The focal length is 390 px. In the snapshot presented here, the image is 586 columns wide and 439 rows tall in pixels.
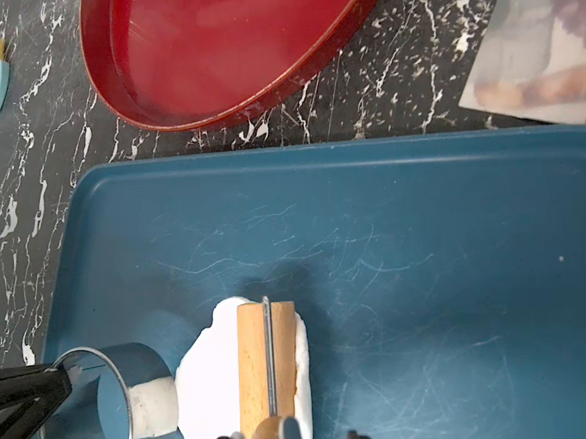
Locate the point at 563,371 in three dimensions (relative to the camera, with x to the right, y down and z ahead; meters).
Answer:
(0.110, 0.058, 0.156)

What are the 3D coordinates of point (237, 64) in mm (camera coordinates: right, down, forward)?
(-39, -103, 283)

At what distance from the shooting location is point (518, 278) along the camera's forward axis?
17.0 centimetres

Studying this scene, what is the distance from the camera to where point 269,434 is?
95 mm

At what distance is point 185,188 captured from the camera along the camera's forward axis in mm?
283

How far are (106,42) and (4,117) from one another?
0.642 ft

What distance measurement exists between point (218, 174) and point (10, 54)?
0.40 m

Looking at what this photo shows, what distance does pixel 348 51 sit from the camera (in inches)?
9.53

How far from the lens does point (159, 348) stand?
0.871 feet

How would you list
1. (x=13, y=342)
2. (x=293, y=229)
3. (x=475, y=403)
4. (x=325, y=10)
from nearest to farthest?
(x=475, y=403) < (x=293, y=229) < (x=325, y=10) < (x=13, y=342)

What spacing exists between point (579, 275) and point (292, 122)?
171 millimetres

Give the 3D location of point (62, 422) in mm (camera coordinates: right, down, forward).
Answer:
(-141, 117, 238)

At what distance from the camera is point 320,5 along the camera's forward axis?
255 mm

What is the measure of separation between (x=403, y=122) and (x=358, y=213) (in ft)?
0.17

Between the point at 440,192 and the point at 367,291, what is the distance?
0.06 metres

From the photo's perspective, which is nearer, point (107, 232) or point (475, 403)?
point (475, 403)

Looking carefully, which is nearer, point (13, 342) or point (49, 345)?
point (49, 345)

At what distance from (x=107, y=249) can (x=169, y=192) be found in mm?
73

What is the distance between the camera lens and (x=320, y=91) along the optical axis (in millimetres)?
247

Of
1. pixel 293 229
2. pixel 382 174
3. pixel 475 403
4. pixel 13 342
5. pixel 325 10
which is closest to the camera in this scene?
pixel 475 403

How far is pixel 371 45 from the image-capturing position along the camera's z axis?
0.23 metres

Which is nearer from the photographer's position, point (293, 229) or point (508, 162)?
point (508, 162)

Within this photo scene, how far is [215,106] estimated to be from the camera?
28.7cm
